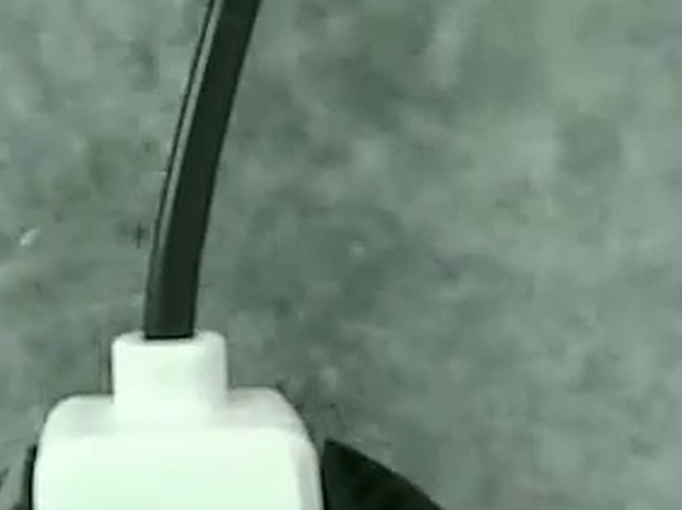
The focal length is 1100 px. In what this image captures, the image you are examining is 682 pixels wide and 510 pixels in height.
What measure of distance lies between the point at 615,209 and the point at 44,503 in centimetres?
6.5

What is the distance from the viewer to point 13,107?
102 millimetres

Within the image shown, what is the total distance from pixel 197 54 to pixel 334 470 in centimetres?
4.3

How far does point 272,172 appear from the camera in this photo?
109mm

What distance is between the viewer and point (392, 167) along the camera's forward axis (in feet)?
0.368

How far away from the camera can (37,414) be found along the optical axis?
0.110 metres

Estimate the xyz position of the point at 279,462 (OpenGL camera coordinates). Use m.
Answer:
(-0.005, -0.018, -0.094)

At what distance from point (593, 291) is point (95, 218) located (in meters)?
0.053

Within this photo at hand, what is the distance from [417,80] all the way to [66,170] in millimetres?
35

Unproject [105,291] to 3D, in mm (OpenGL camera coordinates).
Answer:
(-24, -4, -109)

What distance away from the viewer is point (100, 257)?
10.8 centimetres

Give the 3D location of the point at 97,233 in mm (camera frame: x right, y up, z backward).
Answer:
(-24, 2, -107)

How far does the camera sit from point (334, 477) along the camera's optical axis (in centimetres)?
11.0

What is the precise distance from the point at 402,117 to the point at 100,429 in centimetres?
4.3

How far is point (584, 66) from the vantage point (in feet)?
0.371

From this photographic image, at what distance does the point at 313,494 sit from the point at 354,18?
0.147ft

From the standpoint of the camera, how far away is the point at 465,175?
0.114 m

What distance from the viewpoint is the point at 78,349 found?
0.109m
